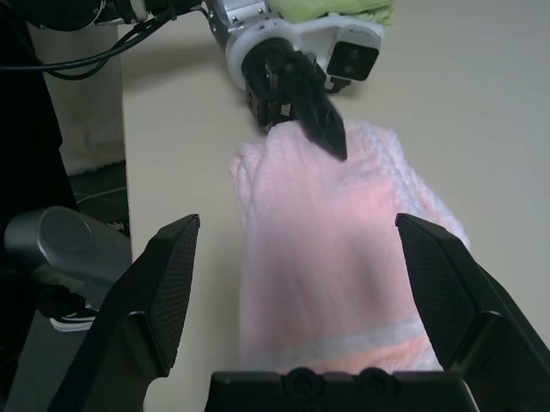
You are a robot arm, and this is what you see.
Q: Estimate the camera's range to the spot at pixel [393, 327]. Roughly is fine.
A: Roughly 19 centimeters.
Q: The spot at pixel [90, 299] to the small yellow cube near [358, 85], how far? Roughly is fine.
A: Not in view.
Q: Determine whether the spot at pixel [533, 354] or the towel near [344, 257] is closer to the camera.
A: The spot at pixel [533, 354].
